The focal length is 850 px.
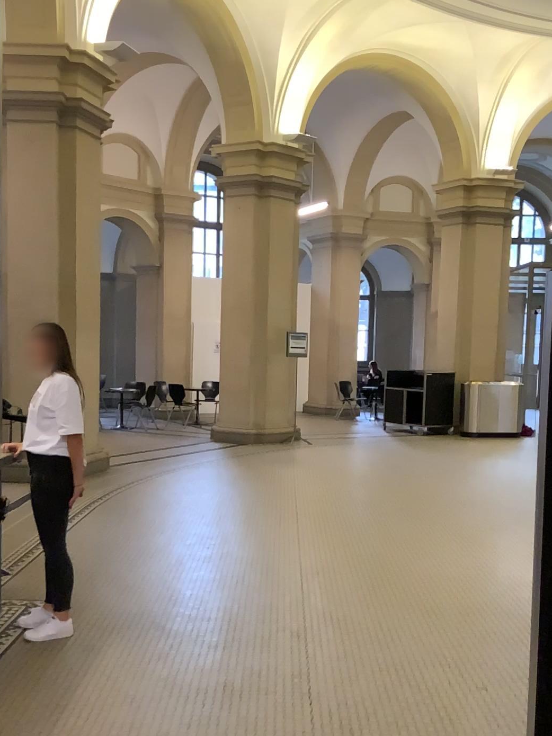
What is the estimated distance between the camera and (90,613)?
4.72 metres

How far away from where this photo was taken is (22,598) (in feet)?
15.7

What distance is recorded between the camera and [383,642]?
442 cm

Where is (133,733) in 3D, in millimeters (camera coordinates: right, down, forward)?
(-576, 1479, 3356)

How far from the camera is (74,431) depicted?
14.3ft

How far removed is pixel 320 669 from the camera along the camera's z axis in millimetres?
4052

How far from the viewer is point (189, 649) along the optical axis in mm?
4259

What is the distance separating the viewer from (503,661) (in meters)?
4.21

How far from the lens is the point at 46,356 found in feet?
14.3

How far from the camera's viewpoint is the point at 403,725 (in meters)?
3.49
